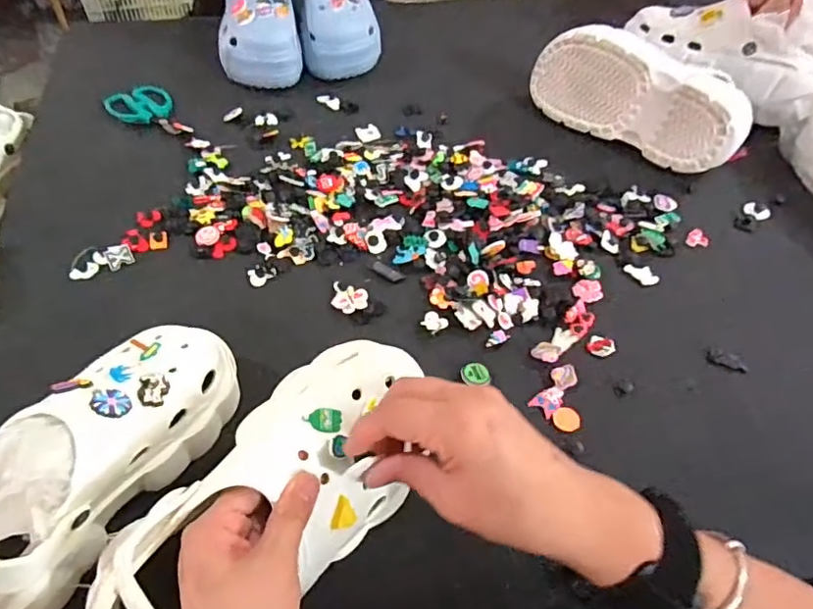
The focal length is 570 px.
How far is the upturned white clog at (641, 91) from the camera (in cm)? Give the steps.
Edge pixels: (540, 53), (745, 143)
True size ≈ 27.5 cm
Size in the image = √((745 − 540)² + (143 − 53)²) = 224 px
Distance = focal length × true size ÷ size in the image = 570 × 27.5 ÷ 224 = 70.0 cm
